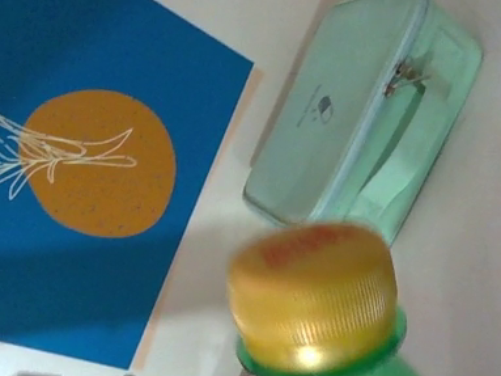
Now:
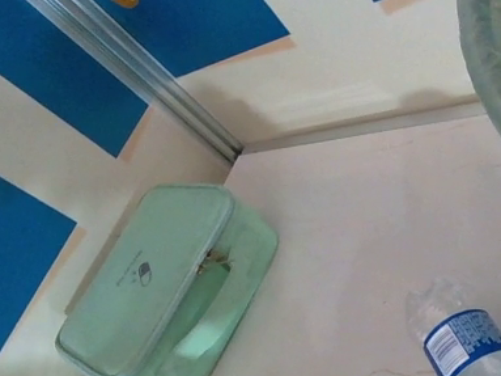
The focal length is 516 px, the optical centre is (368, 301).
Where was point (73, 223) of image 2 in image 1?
[251, 64]
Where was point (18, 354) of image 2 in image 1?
[211, 209]
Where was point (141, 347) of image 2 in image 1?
[327, 190]
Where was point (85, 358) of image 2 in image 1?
[271, 208]
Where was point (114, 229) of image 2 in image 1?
[292, 69]
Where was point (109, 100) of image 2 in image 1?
out of view
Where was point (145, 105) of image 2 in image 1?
out of view
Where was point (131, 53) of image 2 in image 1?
out of view
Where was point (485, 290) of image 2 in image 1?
out of view
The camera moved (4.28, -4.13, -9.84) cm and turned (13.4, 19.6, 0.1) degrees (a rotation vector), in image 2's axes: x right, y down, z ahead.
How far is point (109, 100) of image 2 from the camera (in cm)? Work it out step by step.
Same point in image 1: out of view, so can't triangulate
Depth ≈ 71.1 cm
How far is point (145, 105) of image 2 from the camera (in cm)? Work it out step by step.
Same point in image 1: out of view, so can't triangulate
Depth ≈ 75.1 cm
